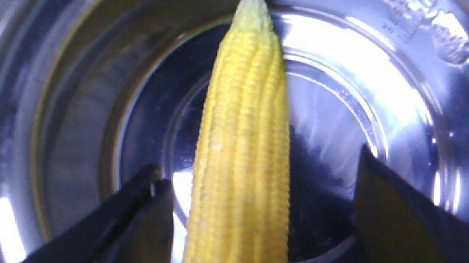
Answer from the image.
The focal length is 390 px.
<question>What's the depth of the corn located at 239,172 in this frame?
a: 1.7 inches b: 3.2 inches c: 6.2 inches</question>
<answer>c</answer>
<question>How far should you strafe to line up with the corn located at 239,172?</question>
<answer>Left: 0.3 inches</answer>
